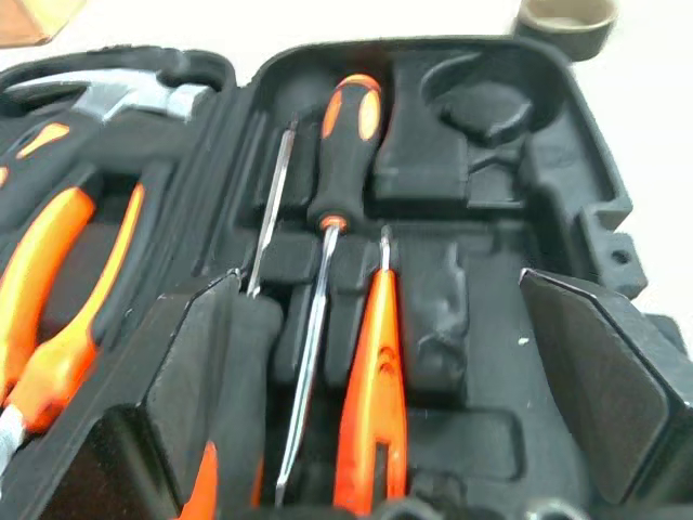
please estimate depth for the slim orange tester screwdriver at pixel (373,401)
It's about 113 millimeters away.
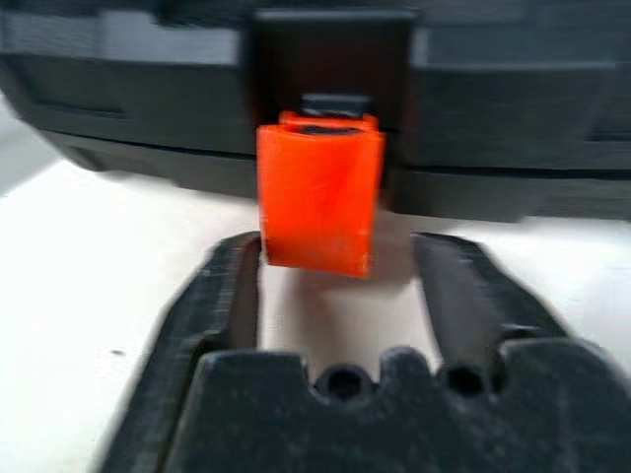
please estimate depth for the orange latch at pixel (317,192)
It's about 95 millimeters away.
